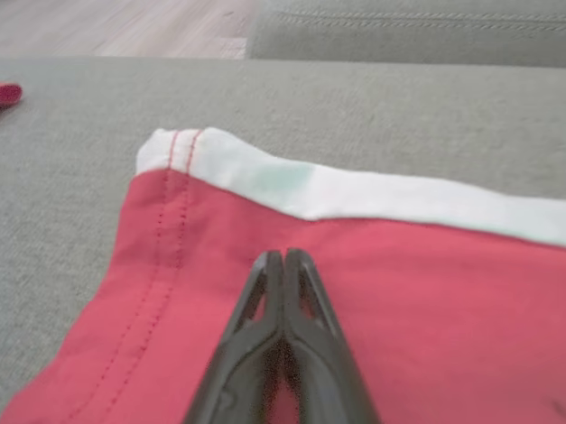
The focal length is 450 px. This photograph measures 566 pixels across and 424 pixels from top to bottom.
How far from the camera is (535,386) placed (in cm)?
10.0

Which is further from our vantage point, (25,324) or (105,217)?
(105,217)

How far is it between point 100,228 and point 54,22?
1.551 metres

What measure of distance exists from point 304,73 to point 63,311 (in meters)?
0.166

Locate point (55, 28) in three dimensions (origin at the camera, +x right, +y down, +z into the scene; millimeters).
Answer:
(-709, -572, 1392)

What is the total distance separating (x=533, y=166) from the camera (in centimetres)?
16.2

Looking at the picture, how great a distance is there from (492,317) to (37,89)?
279 mm

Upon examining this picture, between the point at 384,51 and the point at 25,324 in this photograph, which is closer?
the point at 25,324

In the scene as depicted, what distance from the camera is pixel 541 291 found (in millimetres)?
113

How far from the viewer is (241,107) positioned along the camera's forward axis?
0.219m

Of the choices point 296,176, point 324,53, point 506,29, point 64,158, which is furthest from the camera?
point 324,53

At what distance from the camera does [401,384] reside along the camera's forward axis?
0.099 m

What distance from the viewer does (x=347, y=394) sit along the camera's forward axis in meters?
0.066

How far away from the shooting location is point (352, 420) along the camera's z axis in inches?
2.42

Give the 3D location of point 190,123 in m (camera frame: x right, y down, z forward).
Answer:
(-0.044, -0.042, 0.215)

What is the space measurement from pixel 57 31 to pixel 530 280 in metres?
1.573

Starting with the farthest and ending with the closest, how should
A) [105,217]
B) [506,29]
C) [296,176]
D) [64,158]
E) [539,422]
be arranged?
[506,29]
[64,158]
[105,217]
[296,176]
[539,422]

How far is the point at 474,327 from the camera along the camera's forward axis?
109 millimetres

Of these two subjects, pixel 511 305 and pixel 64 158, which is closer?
pixel 511 305

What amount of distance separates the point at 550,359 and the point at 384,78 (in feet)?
0.518

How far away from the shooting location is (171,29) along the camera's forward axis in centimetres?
125.2

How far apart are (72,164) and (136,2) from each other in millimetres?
1448

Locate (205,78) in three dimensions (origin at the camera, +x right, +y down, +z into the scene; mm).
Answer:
(-43, -74, 250)
